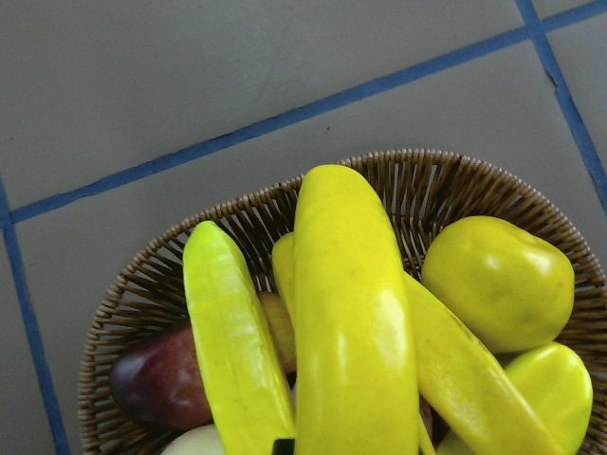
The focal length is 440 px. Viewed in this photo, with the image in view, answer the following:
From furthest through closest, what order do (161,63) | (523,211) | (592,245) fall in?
(161,63), (592,245), (523,211)

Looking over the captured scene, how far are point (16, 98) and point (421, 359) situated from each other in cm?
33.5

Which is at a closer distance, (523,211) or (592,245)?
(523,211)

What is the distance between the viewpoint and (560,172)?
0.292 meters

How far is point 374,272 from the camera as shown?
0.468 ft

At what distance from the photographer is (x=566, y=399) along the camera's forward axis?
21.7 cm

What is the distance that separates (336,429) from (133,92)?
0.930 ft

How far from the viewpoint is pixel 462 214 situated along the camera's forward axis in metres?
0.278

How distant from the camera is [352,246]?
0.149m

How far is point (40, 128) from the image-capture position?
0.322 metres

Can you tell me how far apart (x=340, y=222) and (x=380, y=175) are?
4.62 inches

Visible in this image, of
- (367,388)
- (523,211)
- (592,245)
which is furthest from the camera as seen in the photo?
(592,245)

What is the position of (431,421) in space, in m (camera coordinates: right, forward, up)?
(0.062, 0.216, -0.096)

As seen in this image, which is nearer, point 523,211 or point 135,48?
point 523,211

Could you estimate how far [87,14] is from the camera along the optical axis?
32.8 centimetres

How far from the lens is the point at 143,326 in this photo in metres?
0.281

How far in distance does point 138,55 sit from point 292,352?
24.1 centimetres

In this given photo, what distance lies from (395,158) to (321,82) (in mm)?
91

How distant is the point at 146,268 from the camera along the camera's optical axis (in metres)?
0.268

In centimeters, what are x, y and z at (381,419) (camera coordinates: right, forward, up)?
(2.1, 12.2, -5.4)

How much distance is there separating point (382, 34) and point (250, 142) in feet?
0.395

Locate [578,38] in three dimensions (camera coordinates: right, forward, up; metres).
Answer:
(0.187, 0.299, 0.129)

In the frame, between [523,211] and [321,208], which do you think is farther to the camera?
[523,211]
